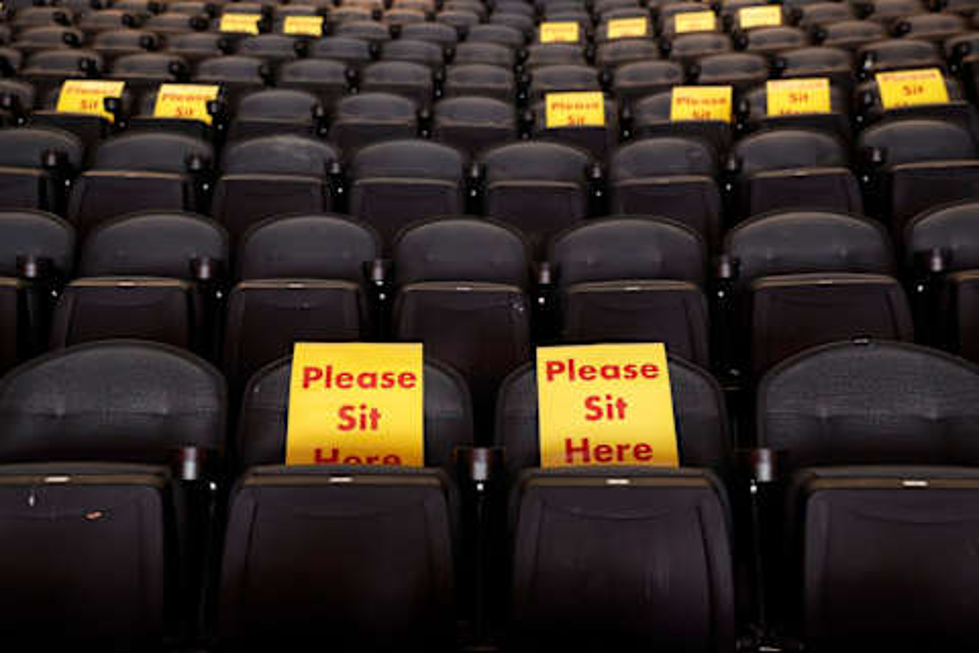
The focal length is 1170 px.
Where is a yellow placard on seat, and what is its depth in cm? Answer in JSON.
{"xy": [604, 407], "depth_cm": 261.0}
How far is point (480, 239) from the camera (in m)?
3.57
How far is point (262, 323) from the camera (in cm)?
317.7
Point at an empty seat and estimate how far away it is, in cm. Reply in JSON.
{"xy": [466, 300], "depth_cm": 314.8}
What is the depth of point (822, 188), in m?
3.95
